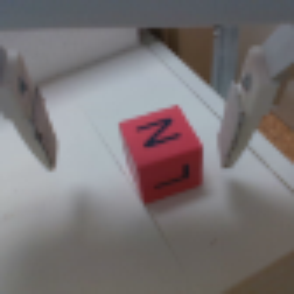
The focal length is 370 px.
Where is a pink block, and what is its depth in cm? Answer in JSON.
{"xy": [166, 152], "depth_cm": 17.8}
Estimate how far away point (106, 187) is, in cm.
21.3
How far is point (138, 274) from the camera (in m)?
0.179
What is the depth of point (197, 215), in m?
0.196
